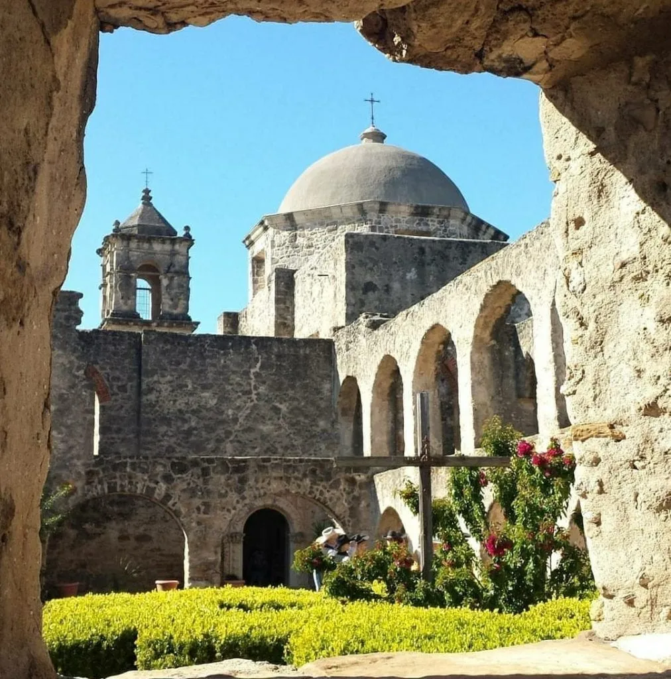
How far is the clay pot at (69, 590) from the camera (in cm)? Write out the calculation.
Edge pixels: (58, 589), (78, 589)
Real span ≈ 29.9 cm
Apparent span = 78 - 58 = 20 px
Focal length ≈ 1080 px
Distance = focal length × real span / apparent span = 1080 × 29.9 / 20 = 1614.6 cm
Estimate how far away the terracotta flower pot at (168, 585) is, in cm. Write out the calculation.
Edge pixels: (155, 585), (179, 585)
Real span ≈ 33.5 cm
Apparent span = 179 - 155 = 24 px
Distance = focal length × real span / apparent span = 1080 × 33.5 / 24 = 1507.5 cm
